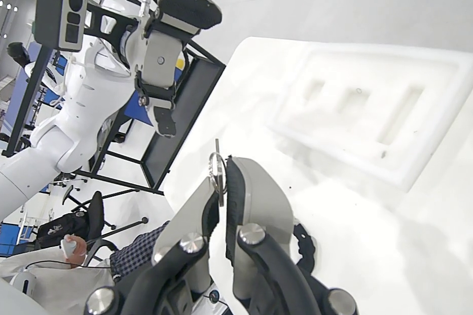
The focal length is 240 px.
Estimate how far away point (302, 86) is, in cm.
51.2
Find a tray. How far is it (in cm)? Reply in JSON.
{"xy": [371, 69], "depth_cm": 40.9}
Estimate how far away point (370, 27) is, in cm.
116.6
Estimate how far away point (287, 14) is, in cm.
164.2
